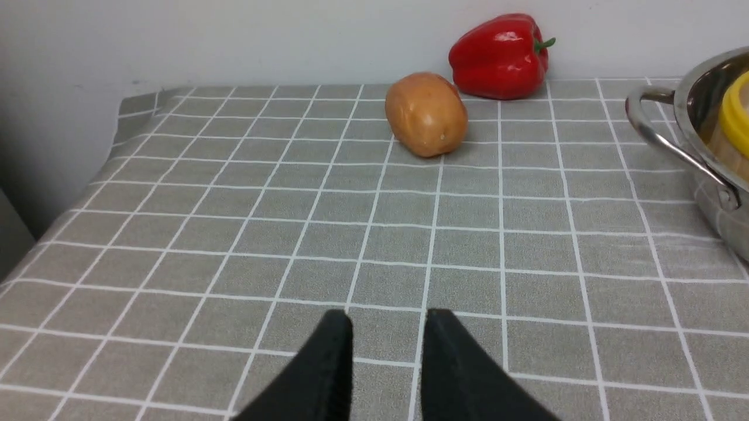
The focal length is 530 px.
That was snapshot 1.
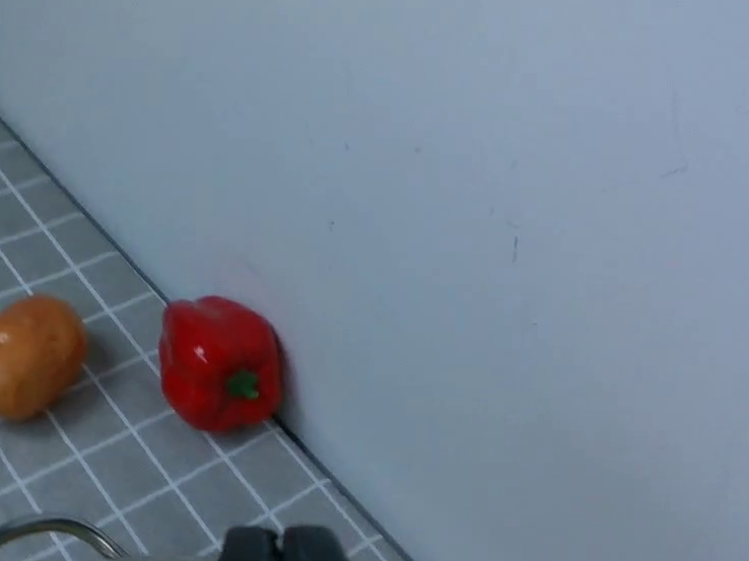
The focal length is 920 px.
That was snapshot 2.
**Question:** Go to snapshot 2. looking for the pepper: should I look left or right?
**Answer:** left

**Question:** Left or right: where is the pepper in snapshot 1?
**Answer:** right

